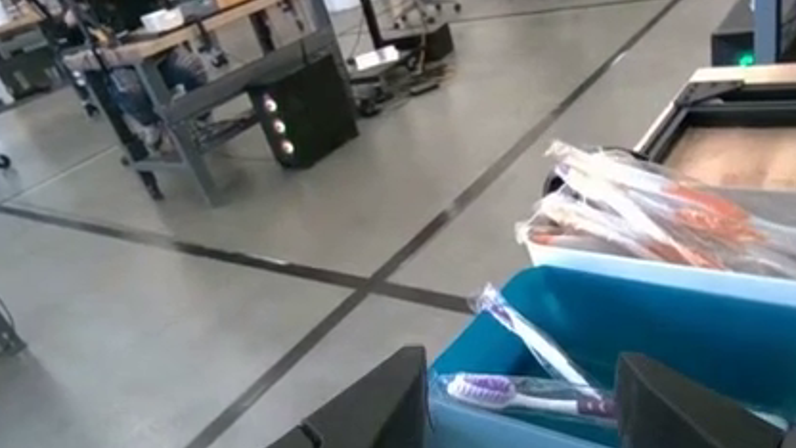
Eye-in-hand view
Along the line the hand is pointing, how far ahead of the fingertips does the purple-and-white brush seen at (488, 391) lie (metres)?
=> 0.166
